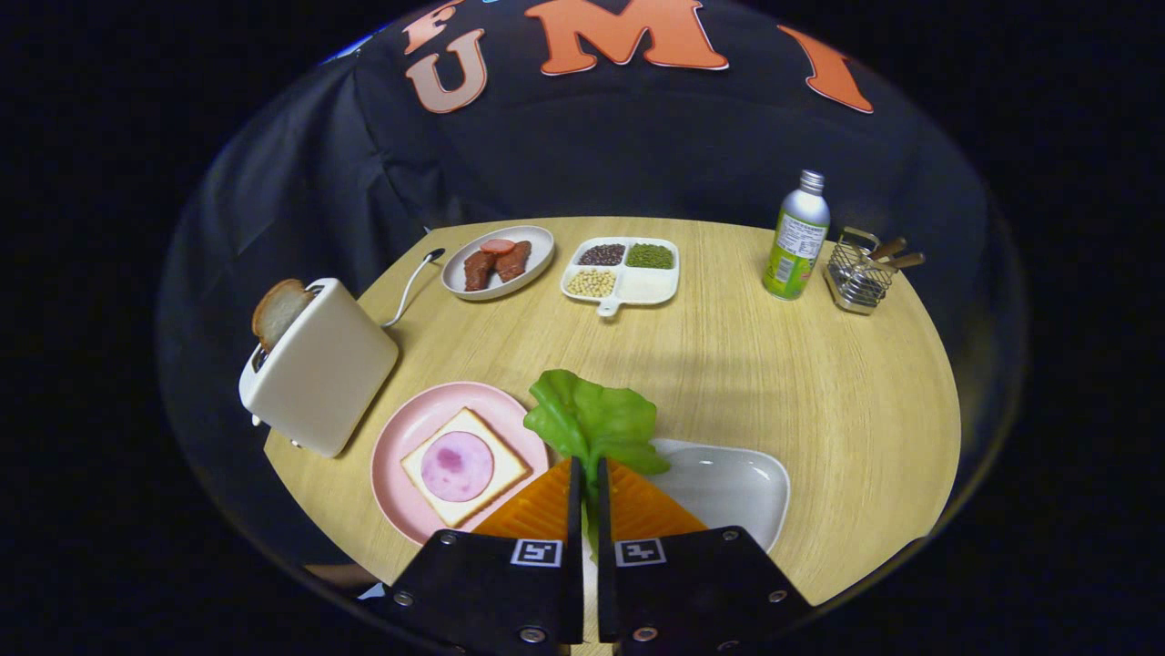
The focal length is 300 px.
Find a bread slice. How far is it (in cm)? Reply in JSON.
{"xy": [511, 470], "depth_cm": 22.4}
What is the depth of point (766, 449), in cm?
22.2
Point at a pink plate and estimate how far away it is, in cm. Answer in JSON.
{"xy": [430, 408], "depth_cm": 29.3}
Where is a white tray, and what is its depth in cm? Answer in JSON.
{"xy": [633, 276], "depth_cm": 39.6}
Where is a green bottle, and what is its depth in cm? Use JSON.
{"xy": [803, 221], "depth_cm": 23.7}
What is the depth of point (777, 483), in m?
0.19
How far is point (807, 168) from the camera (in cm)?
36.1
